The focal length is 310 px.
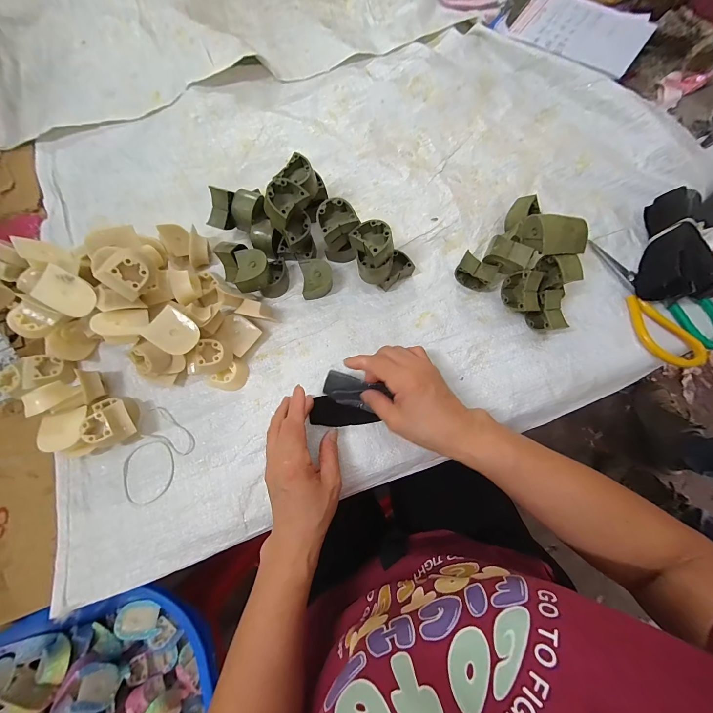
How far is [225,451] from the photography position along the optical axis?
364 mm

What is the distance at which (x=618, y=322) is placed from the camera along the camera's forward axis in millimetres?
387

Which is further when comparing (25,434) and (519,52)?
(519,52)

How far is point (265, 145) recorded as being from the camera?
0.463 m

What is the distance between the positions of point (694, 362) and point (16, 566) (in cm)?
79.2

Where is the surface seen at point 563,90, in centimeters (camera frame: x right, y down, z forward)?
(30.8, -39.6, 46.2)

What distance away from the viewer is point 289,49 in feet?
1.699

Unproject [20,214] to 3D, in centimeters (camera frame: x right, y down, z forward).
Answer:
(-47.9, -20.2, 44.2)

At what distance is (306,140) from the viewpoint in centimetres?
46.4

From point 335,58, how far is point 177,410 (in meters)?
0.593

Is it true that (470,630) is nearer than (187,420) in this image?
Yes

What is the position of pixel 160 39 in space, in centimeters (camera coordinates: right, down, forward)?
(-33.0, -53.3, 52.2)

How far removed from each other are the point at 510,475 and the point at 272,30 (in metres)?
0.765

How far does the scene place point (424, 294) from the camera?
1.340 ft

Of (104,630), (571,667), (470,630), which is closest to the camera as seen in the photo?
(571,667)

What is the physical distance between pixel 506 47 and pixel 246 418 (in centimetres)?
67.7

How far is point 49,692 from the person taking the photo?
0.391m

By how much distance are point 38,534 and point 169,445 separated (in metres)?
0.171

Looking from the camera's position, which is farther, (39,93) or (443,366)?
(39,93)

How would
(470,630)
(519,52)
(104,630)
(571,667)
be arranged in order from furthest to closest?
(519,52), (104,630), (470,630), (571,667)

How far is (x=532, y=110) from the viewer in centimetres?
47.8

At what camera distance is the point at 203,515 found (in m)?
0.344

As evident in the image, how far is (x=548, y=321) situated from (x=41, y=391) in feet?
1.851
